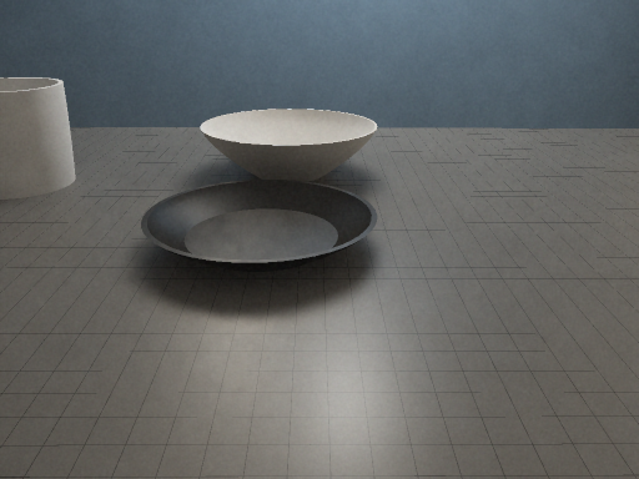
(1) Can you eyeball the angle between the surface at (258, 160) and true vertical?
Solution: 44 degrees
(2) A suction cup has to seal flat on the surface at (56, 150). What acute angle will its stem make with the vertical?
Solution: 87 degrees
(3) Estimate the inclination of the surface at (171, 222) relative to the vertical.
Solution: 56 degrees
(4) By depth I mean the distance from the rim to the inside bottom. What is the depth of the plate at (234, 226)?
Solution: 0.6 inches
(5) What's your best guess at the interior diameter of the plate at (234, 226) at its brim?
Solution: 5.9 inches
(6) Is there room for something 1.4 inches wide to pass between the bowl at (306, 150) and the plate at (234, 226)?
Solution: Nope
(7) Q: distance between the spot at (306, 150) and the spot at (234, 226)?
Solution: 3.9 inches
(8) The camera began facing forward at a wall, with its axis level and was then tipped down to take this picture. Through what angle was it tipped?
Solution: 23 degrees
